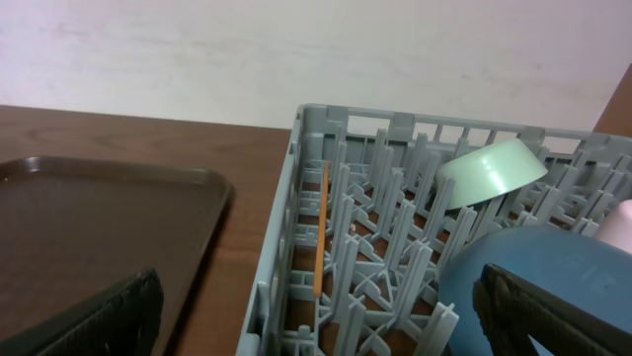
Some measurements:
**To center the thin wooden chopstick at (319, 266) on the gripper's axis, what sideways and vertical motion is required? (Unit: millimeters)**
right 5 millimeters, down 126 millimeters

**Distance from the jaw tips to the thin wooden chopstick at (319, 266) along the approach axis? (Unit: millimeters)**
around 162 millimeters

